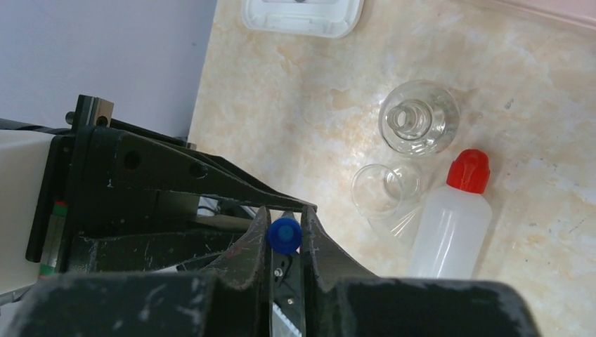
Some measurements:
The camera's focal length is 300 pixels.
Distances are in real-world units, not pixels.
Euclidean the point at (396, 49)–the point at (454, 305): 0.367 metres
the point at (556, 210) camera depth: 0.273 metres
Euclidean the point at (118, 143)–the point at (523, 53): 0.334 metres
